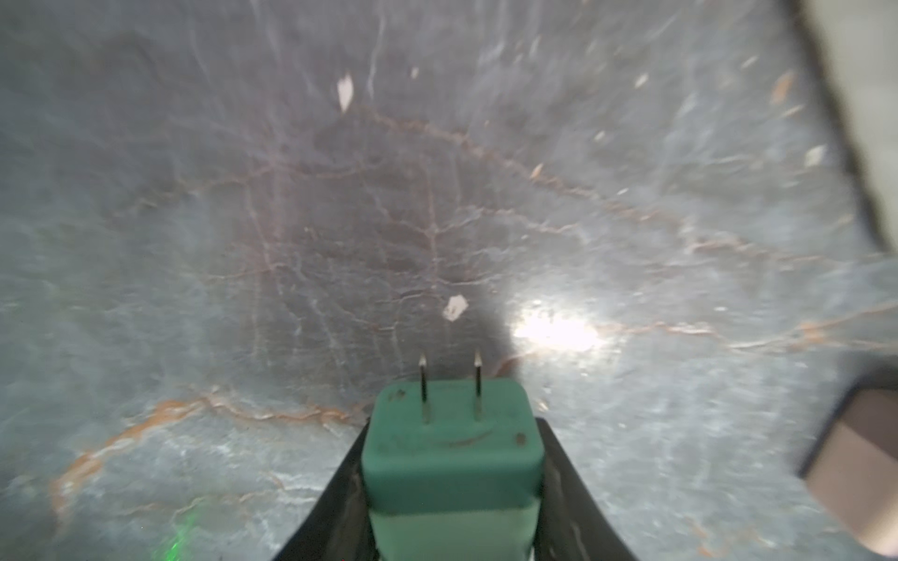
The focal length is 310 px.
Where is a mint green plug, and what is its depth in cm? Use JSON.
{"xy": [453, 452], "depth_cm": 6.8}
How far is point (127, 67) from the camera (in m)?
0.071
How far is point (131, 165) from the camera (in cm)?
7.7
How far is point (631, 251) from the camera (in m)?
0.092
